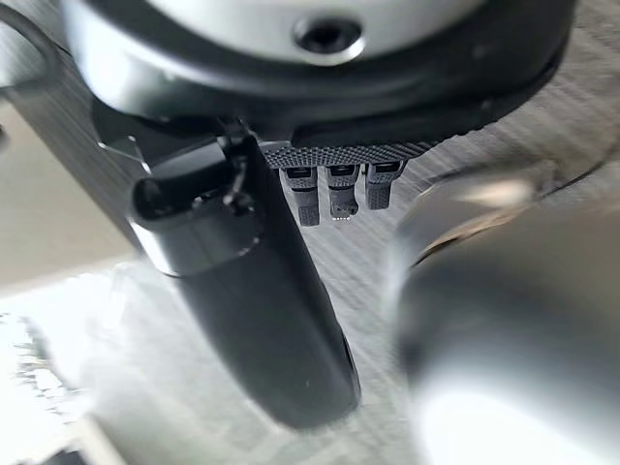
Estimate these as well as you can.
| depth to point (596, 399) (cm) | 12.2 |
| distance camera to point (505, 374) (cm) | 15.0 |
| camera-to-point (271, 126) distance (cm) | 6.0 |
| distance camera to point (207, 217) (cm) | 6.1 |
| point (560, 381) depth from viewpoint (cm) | 13.4 |
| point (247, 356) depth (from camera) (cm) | 8.1 |
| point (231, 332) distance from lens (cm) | 7.6 |
